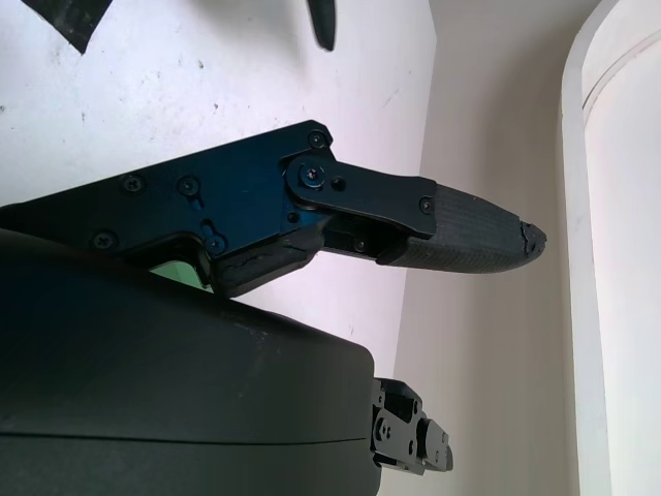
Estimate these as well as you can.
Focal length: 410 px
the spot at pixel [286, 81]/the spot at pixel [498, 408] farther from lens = spot at pixel [498, 408]
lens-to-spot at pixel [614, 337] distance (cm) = 77.9
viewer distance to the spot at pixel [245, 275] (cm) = 8.2
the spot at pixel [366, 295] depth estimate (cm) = 56.1
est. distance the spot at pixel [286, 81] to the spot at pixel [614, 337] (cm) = 78.5
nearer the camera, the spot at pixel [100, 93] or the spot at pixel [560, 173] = spot at pixel [100, 93]
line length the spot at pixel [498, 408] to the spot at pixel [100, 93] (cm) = 78.9
